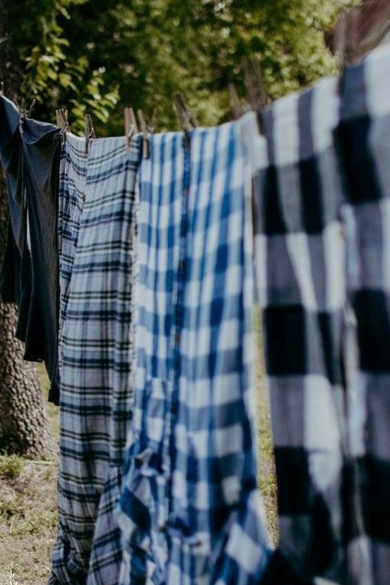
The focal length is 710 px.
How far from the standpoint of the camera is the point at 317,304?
4.02ft

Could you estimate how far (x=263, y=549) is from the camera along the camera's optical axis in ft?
4.38

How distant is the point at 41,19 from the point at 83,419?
358cm

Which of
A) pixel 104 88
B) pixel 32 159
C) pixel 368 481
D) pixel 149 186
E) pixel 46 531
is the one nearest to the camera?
pixel 368 481

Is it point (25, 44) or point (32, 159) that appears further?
point (25, 44)

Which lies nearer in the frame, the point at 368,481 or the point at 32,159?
the point at 368,481

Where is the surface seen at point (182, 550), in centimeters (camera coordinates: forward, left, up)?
(143, 2, -52)

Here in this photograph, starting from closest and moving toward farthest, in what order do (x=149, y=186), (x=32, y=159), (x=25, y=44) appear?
(x=149, y=186)
(x=32, y=159)
(x=25, y=44)

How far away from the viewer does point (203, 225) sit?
57.7 inches

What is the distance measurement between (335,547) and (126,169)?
40.9 inches

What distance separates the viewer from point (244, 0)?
7854 mm

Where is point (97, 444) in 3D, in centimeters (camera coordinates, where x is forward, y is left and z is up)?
(191, 26, -41)

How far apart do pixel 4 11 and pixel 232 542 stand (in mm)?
3517

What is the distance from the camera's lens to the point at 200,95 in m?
8.77

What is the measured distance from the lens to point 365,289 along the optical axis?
1.12 metres

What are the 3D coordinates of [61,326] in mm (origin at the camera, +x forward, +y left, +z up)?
(2143, 404, -104)

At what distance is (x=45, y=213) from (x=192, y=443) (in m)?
1.29

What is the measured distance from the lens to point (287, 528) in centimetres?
127

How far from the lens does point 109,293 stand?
185cm

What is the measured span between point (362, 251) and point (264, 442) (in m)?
3.63

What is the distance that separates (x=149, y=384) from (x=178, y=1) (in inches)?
270

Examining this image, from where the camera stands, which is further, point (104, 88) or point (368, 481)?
point (104, 88)

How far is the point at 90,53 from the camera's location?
7.24 metres
